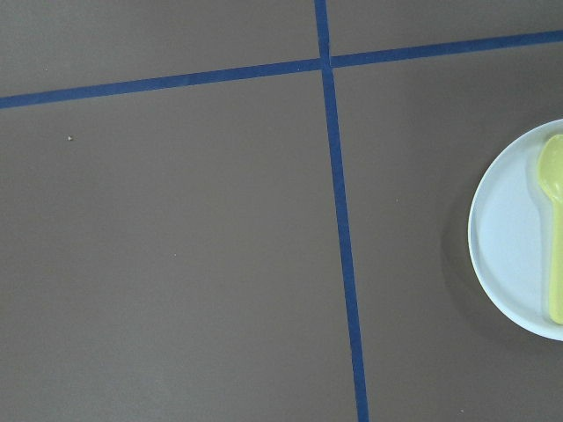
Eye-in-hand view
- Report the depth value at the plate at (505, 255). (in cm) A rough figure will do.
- about 36cm
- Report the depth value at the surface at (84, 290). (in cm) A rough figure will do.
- about 38cm
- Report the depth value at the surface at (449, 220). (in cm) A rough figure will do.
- about 36cm
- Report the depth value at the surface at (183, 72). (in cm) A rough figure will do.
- about 36cm
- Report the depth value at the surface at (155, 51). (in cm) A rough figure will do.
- about 36cm
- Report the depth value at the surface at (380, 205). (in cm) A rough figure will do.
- about 36cm
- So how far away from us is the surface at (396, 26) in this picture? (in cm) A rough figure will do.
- about 35cm
